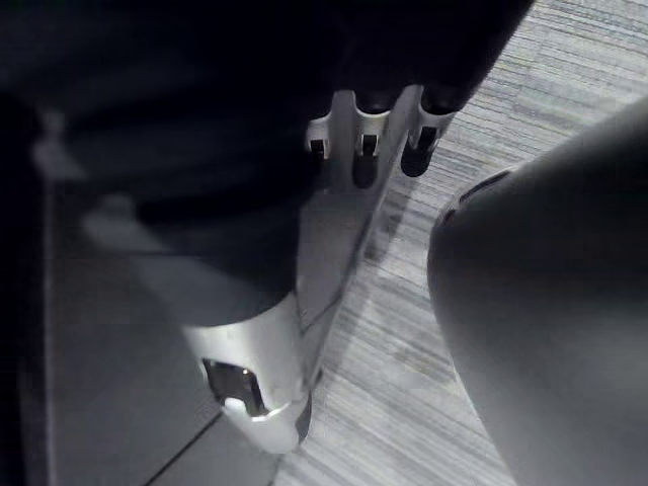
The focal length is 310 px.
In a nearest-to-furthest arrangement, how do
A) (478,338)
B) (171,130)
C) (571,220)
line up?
(171,130) → (571,220) → (478,338)

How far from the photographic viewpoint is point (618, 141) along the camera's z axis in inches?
4.35

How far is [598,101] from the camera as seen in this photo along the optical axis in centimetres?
45.2

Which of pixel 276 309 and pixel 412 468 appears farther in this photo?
pixel 412 468

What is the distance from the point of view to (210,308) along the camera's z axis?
73 millimetres

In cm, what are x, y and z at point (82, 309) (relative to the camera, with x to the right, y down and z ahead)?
(-8.1, 2.0, 10.4)

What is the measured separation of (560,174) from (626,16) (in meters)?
0.568

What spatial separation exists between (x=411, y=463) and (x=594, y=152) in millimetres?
761

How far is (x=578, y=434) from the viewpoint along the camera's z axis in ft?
0.273

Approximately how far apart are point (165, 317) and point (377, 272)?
1.853 ft

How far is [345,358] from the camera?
0.703 meters

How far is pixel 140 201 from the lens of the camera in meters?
0.050

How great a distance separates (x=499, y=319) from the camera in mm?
113

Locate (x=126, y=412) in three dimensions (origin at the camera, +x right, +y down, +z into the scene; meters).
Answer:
(-0.093, 0.078, 0.146)

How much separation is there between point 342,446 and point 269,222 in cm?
83.1

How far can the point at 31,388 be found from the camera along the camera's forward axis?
10.2 cm

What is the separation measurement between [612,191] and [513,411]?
0.259 ft

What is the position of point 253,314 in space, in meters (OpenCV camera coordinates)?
(-0.017, 0.016, 0.080)

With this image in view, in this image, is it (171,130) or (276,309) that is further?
(276,309)

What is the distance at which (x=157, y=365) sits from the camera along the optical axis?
0.491 ft

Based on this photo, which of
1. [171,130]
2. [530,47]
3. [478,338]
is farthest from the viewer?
[530,47]

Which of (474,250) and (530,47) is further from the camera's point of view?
(530,47)

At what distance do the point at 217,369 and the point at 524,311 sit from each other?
0.101 meters
